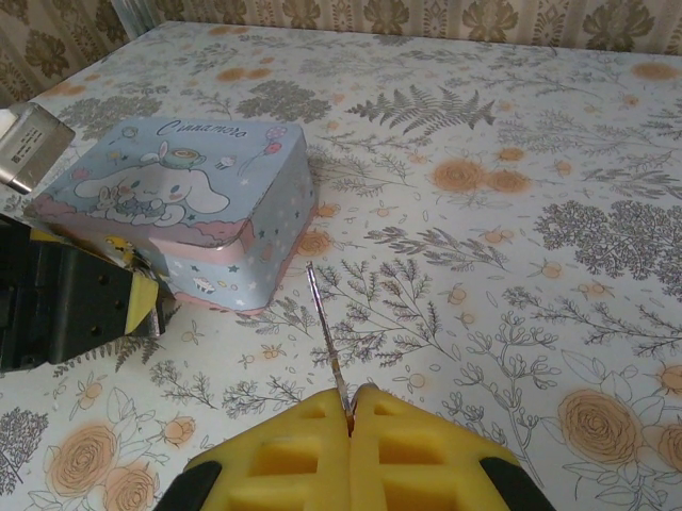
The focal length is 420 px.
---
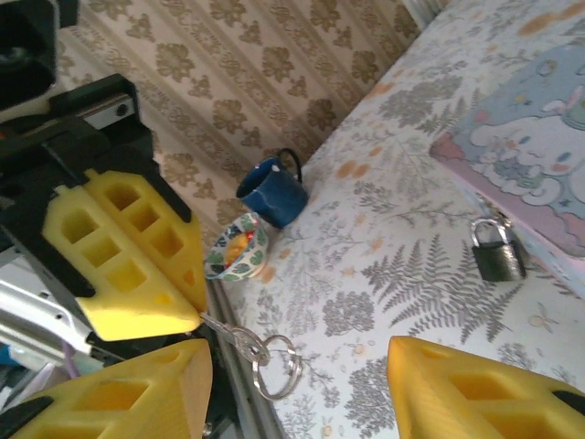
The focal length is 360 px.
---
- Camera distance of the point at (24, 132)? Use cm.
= 13.1
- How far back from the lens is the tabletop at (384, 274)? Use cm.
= 36.0
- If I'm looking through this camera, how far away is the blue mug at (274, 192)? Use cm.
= 53.9
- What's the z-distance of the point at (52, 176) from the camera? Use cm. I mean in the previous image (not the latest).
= 45.5
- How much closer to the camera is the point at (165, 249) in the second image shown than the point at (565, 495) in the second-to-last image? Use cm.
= 6.6
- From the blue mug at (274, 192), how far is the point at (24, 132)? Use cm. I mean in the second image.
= 41.4
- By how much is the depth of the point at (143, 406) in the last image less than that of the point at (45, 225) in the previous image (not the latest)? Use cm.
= 22.2
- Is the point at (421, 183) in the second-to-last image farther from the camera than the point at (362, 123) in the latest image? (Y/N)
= N.
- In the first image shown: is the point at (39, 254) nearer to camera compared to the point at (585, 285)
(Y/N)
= Y.
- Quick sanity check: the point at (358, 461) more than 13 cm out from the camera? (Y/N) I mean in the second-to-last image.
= N.
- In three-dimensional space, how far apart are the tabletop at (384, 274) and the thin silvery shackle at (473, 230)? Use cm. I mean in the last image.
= 11.1
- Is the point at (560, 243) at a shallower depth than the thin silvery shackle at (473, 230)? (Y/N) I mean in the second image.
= Y.
